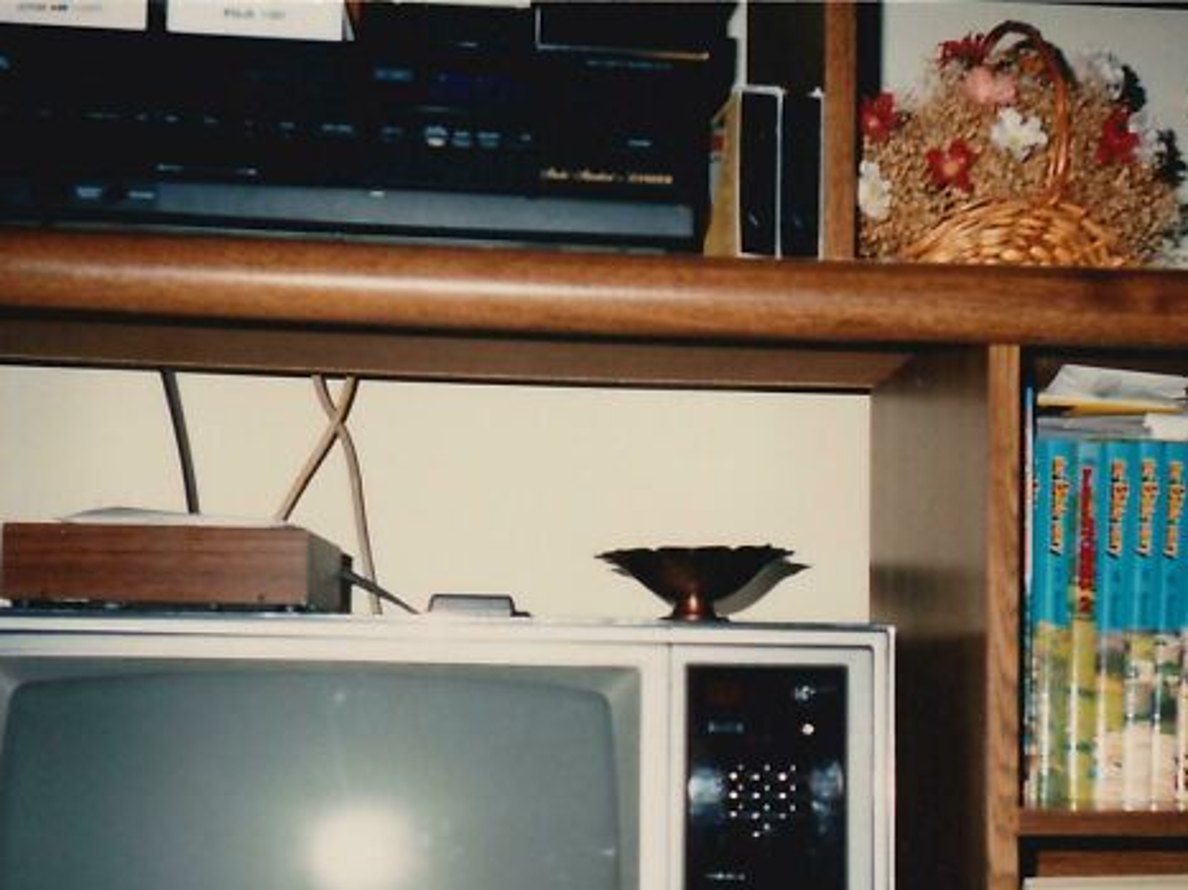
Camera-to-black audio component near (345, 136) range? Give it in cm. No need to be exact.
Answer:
about 93 cm
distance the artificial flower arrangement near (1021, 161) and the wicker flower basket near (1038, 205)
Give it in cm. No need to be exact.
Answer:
about 5 cm
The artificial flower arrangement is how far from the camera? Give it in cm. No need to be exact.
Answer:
about 98 cm
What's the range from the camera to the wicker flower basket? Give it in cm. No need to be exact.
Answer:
about 94 cm
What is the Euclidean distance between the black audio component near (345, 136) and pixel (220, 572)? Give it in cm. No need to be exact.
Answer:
about 27 cm
